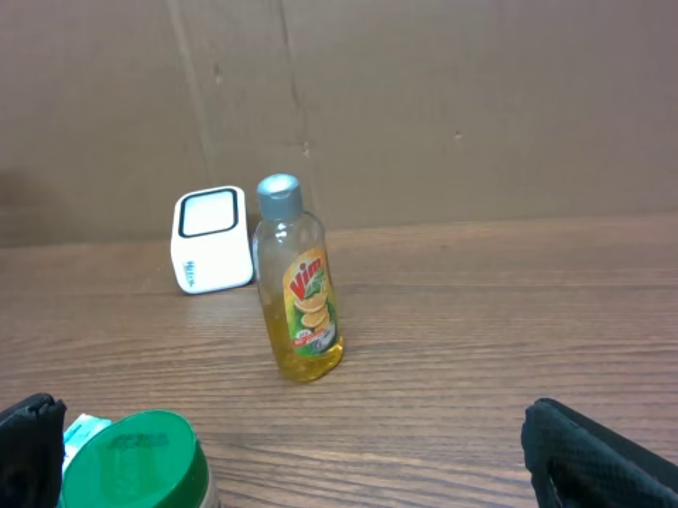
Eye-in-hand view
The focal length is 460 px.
Of the two, the point at (x=89, y=374) and the point at (x=482, y=95), which one is farther back? Answer: That would be the point at (x=482, y=95).
The point at (x=226, y=103) further away than the point at (x=425, y=467)? (yes/no) Answer: Yes.
Quick check: how far is the point at (x=425, y=467) from the point at (x=38, y=100)? In m, please. Answer: That's roughly 0.702m.
what depth is the point at (x=182, y=68) at
In m, please. Answer: Looks like 0.580m.
Guess how far the point at (x=173, y=195) is from the lens. In m, please. Answer: 0.668m or so.
Find the distance between the point at (x=182, y=68) and the point at (x=482, y=95). In m, please. Answer: Roughly 0.374m.
Camera-to-point at (x=38, y=100) range? In m, please. Answer: Estimated at 0.636m.
